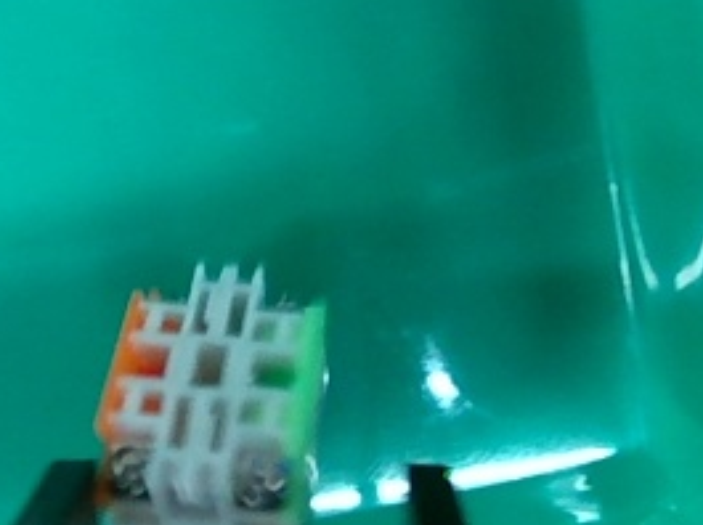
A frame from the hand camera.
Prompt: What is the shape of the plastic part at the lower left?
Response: It is blocky, with a grid of rectangular openings and thin prongs sticking up at the top.

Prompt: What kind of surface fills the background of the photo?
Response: It is a smooth, shiny green surface that reflects bright light.

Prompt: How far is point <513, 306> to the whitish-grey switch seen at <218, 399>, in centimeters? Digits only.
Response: 6.4

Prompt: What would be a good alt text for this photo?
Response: A pale grey plastic part with an orange side and a green side sits on a glossy green surface, near the black tips of a gripper.

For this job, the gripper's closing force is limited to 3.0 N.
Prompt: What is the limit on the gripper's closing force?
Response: The closing force is limited to 3.0 N.

